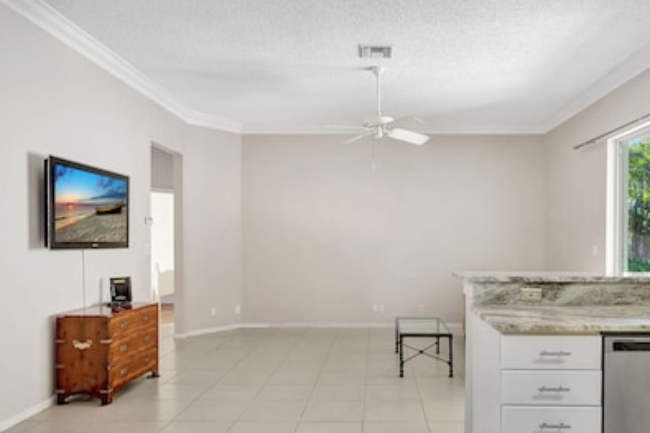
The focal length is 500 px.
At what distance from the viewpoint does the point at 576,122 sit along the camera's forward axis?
19.6 feet

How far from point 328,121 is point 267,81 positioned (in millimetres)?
1765

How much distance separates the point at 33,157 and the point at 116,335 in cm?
144

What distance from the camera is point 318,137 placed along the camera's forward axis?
7.48 m

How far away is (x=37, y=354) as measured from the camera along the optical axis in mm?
3795

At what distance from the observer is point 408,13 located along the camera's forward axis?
3.76m

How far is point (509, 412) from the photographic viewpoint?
209 cm

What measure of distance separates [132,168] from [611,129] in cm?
501

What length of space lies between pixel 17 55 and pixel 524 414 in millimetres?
3952

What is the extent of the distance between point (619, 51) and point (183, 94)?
15.2ft

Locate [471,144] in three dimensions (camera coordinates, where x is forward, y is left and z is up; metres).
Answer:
(7.26, -2.19, 1.07)

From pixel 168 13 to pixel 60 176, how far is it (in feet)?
4.79

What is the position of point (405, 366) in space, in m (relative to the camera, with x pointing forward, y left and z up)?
(4.85, -0.82, -1.51)

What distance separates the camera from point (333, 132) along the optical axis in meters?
7.40

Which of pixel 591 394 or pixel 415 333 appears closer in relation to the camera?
pixel 591 394

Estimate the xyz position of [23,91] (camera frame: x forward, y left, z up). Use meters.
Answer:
(3.78, 2.09, 0.86)

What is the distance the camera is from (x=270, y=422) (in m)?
3.42

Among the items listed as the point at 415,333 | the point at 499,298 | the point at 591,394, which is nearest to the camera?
the point at 591,394

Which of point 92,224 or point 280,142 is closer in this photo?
point 92,224

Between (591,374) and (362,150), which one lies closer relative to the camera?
(591,374)

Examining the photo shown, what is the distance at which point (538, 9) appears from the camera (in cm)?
358

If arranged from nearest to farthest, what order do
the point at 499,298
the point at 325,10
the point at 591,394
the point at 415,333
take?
the point at 591,394
the point at 499,298
the point at 325,10
the point at 415,333

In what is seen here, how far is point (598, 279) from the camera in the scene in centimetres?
259
